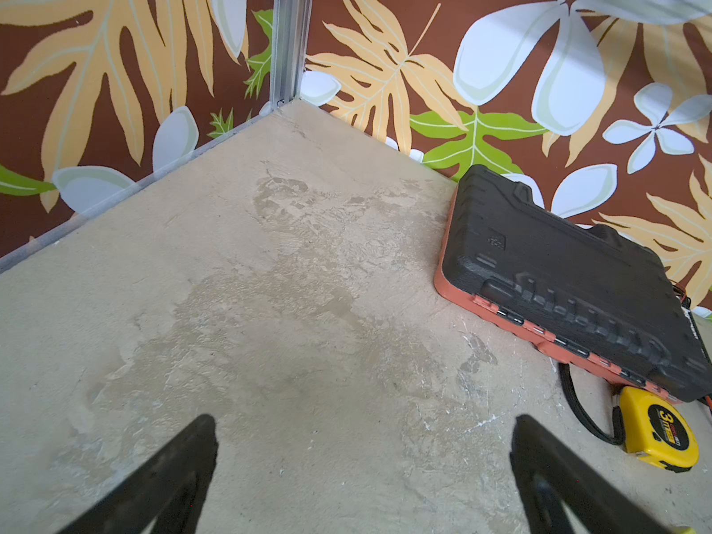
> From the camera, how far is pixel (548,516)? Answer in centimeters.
7.9 cm
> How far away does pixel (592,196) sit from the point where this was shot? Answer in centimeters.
42.3 cm
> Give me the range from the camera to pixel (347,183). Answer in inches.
14.9 in
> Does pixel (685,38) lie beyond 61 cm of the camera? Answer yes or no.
no
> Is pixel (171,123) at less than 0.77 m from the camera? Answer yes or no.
yes
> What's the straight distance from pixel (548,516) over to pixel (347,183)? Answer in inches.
13.6 in
